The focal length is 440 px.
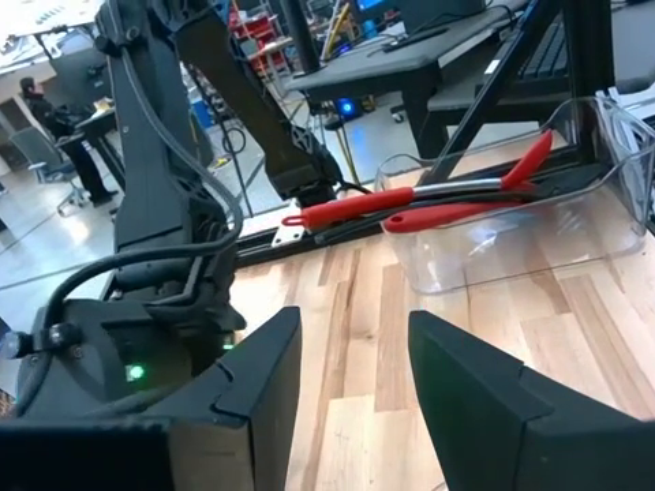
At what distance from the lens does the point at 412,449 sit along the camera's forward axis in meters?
0.337

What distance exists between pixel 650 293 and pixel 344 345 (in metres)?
0.275

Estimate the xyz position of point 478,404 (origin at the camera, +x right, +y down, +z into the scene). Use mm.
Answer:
(24, 25, 71)

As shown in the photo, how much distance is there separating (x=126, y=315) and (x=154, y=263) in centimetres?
5.1

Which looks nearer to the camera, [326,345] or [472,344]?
[472,344]

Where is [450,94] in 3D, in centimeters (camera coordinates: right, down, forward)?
(22.7, -27.8, 82.2)

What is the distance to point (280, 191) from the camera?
23.24 inches

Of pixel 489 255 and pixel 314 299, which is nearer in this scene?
pixel 489 255

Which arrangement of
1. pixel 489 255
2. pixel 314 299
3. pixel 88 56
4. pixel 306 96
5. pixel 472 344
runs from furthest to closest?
pixel 88 56
pixel 306 96
pixel 314 299
pixel 489 255
pixel 472 344

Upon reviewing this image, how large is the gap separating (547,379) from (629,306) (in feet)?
1.231

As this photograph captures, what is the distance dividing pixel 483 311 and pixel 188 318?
0.948ft

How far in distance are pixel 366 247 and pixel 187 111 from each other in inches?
13.38

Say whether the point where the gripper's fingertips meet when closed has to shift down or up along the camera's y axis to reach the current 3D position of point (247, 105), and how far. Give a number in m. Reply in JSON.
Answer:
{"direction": "up", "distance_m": 0.171}

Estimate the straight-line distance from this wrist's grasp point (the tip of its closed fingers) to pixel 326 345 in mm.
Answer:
372

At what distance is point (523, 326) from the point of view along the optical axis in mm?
398

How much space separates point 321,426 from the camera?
1.266 ft

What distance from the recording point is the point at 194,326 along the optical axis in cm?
26.2

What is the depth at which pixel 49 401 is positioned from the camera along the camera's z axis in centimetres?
20.7

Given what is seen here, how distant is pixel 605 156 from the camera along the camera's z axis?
498mm

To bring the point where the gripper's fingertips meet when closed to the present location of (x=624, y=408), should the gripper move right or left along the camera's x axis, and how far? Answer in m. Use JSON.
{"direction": "right", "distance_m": 0.197}

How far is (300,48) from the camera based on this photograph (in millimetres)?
1062

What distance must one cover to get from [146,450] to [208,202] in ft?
0.933

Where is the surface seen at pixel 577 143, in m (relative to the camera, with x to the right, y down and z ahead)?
(0.291, -0.118, 0.520)

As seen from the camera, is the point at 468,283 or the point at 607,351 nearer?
the point at 607,351

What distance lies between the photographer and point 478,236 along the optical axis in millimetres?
427

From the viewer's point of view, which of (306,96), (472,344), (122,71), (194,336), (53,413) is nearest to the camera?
(472,344)

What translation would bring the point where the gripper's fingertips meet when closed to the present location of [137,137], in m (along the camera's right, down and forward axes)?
(-0.141, -0.096, 0.196)
